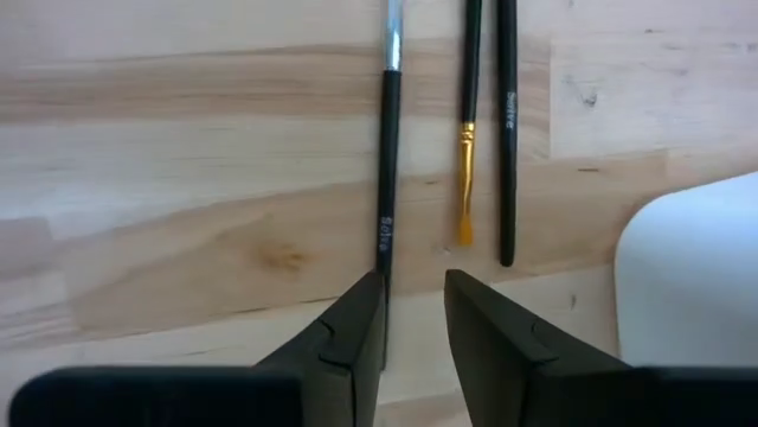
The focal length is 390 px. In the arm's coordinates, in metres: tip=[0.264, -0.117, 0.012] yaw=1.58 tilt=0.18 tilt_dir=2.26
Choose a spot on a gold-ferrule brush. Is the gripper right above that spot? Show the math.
Gold-ferrule brush: pixel (467, 178)
Going straight down, the gripper lands at: (401, 254)
Error right in the picture ≈ 0.022 m
Error up in the picture ≈ 0.027 m
Picture right, in the arm's axes = (cos(yaw), sin(yaw)) = (cos(1.58), sin(1.58)) = (-0.009, 1.000)
Picture up, in the arm's axes = (-sin(yaw), cos(yaw)) = (-1.000, -0.009)
Move = error right × picture right + error up × picture up = 0.022 × (-0.009, 1.000) + 0.027 × (-1.000, -0.009) = (-0.027, 0.022) m
Target = tip + move = (0.264, -0.117) + (-0.027, 0.022) = (0.237, -0.095) m
Distance to move = √((-0.027)² + 0.022²) = 0.035 m
Lined up (within 0.02 m)? 0.035 ≥ 0.02, so no
